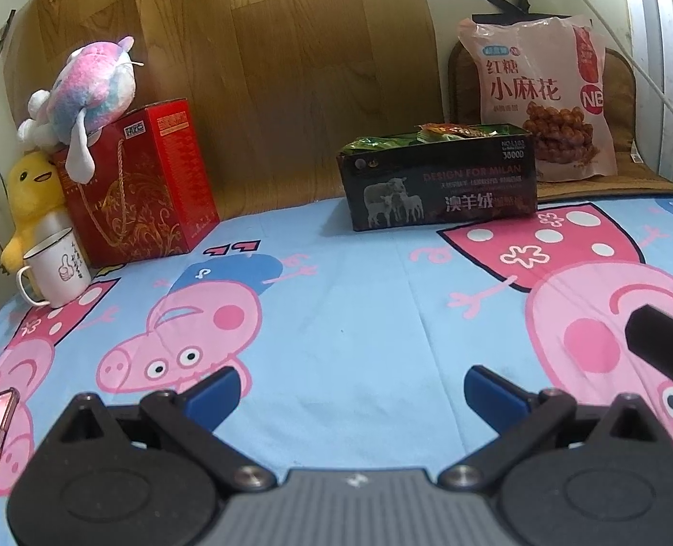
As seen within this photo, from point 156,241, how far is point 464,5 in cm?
54.5

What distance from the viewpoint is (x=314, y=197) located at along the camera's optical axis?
0.52 meters

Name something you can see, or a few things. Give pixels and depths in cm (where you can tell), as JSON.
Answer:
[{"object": "white cable", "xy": [659, 94]}, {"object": "red gift box", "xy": [146, 182], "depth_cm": 38.8}, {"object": "big pink snack bag", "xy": [544, 96], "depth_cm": 36.1}, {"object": "white enamel mug", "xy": [57, 268], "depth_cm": 36.2}, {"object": "black cardboard box", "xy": [439, 182], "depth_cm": 33.4}, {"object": "blue cartoon-pig sheet", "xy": [348, 302], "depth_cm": 26.9}]

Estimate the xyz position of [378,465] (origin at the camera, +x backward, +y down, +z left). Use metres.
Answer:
(-0.152, 0.092, -0.019)

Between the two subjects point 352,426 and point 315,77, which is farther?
point 315,77

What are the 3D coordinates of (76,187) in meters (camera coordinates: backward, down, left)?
(-0.401, -0.124, 0.372)

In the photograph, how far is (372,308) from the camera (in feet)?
0.85

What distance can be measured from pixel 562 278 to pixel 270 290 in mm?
242

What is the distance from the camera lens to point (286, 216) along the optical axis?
1.509ft

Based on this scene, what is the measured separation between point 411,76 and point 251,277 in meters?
0.34

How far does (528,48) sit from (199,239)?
511 mm

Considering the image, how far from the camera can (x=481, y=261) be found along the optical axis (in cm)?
28.0

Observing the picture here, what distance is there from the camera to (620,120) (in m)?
0.43

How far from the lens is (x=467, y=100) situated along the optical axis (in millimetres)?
446

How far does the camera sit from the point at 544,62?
0.35 m

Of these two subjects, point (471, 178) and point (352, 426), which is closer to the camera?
point (352, 426)

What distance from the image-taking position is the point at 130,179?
1.275 feet

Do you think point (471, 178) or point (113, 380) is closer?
point (113, 380)
